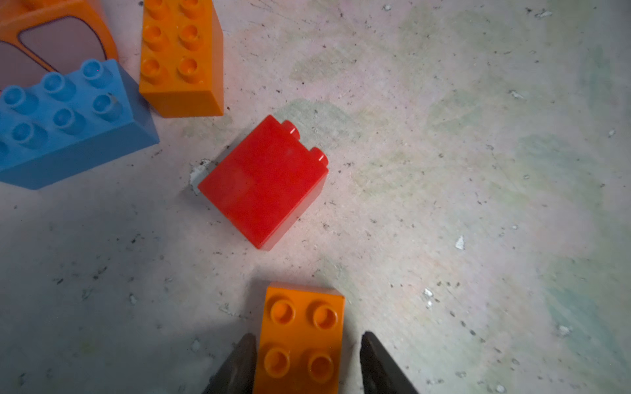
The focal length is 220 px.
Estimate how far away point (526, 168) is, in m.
0.121
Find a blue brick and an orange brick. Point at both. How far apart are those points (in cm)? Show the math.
Blue brick: at (73, 122), depth ≈ 8.9 cm
Orange brick: at (303, 316), depth ≈ 8.3 cm
Difference across the image ≈ 11.7 cm
Depth difference = 8.9 - 8.3 = 0.6 cm
Distance = sqrt(difference across the image^2 + depth difference^2) = sqrt(11.7^2 + 0.6^2) = 11.7 cm
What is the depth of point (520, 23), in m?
0.137
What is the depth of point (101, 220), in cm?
10.6
